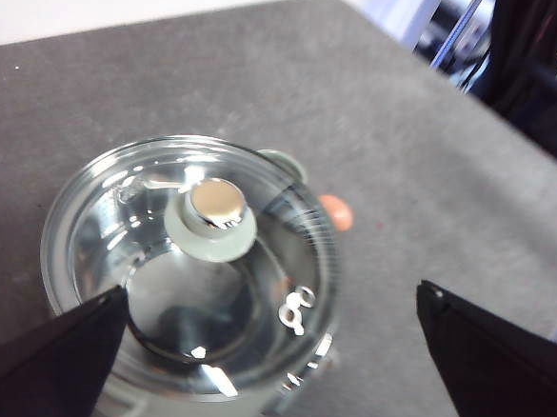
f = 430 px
> Does the end effector need a leftward or rightward shift to align with the lid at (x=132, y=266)? Answer in a sentence.
The lid is positioned to the gripper's left.
> Does the end effector need a leftward or rightward shift to align with the knob? Answer in a sentence.
The knob is positioned to the gripper's left.
> Does the end effector need a leftward or rightward shift to align with the pot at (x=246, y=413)? Answer in a sentence.
The pot is positioned to the gripper's left.
> How far does the TCP still need to travel forward to reach the level of the knob? Answer in cm. Answer in a sentence.
The forward distance from the fingertips along the tool axis to the knob is 16.7 cm.
> how far forward along the gripper's pointing direction is the lid relative to the finger tips
Answer in cm. Answer in a sentence.
Along the tool axis, the lid sits beyond the tool tip by 27.9 cm.
> What is the depth gap between the gripper fingertips and the pot, along the approach direction only? Answer in cm. Answer in a sentence.
The forward offset of the pot from the gripper's fingertips along the tool axis is 11.8 cm.
> In the gripper frame, how far must I translate up or down so I'm aligned with the pot? Answer in cm. Answer in a sentence.
In the gripper frame, the vertical correction needed to align with the pot is 16.6 cm down.
